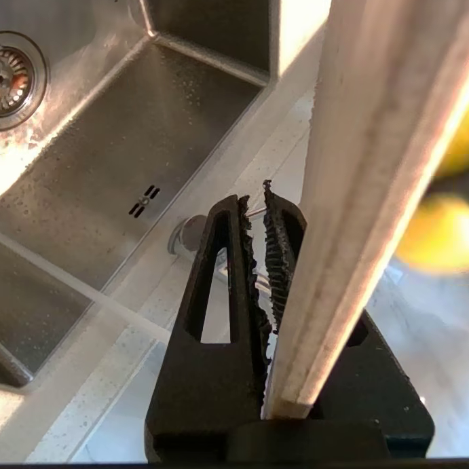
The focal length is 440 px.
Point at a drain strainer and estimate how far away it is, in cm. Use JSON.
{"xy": [1, 72], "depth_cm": 49.5}
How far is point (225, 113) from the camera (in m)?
0.602
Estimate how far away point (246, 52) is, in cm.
59.8
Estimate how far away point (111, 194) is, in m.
0.561
